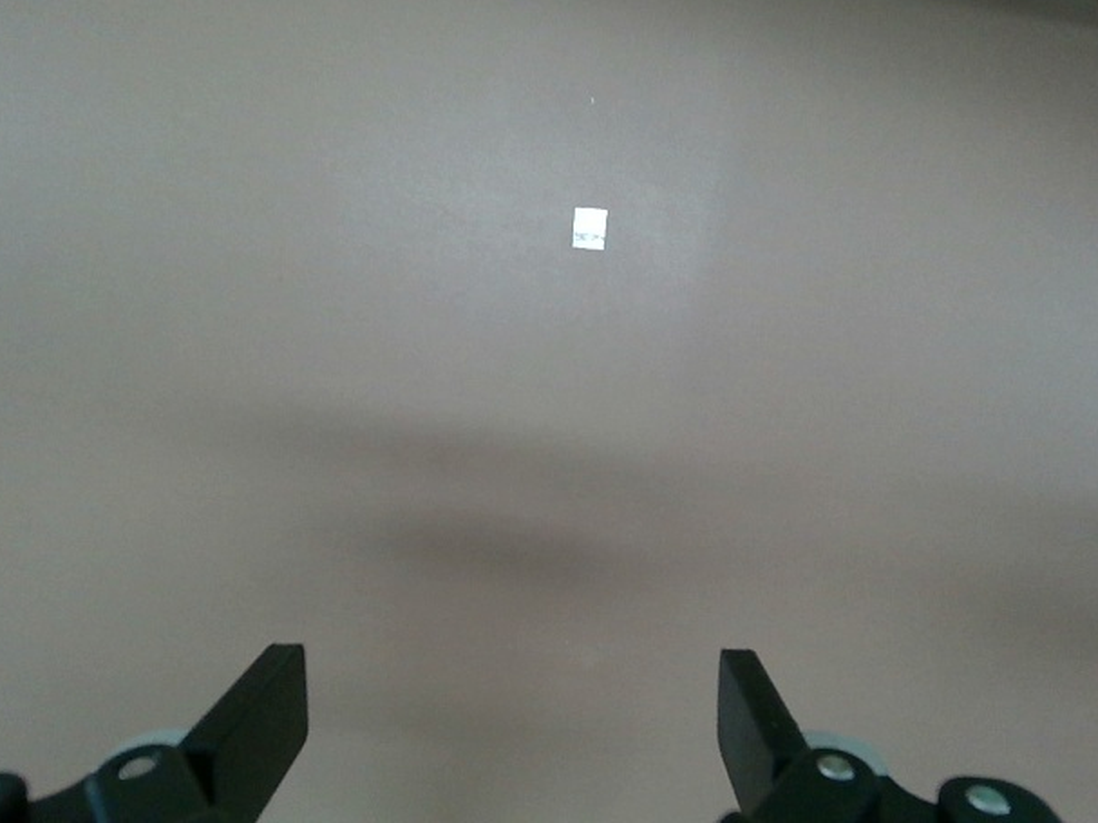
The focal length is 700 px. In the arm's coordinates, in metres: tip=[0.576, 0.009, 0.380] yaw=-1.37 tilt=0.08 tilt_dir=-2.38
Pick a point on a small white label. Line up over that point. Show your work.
Small white label: pixel (586, 217)
Spot straight below the gripper: (525, 399)
Gap right in the picture ≈ 0.051 m
Gap up in the picture ≈ 0.139 m
Picture right, in the arm's axes = (cos(yaw), sin(yaw)) = (cos(-1.37), sin(-1.37)) = (0.199, -0.980)
Picture up, in the arm's axes = (-sin(yaw), cos(yaw)) = (0.980, 0.199)
Move = gap right · picture right + gap up · picture up = 0.051 · (0.199, -0.980) + 0.139 · (0.980, 0.199) = (0.146, -0.022) m
New position = tip + move = (0.576, 0.009) + (0.146, -0.022) = (0.722, -0.013) m
Length of the move = √(0.146² + (-0.022)²) = 0.148 m
Lined up to begin with (within 0.02 m)? 0.148 ≥ 0.02, so no
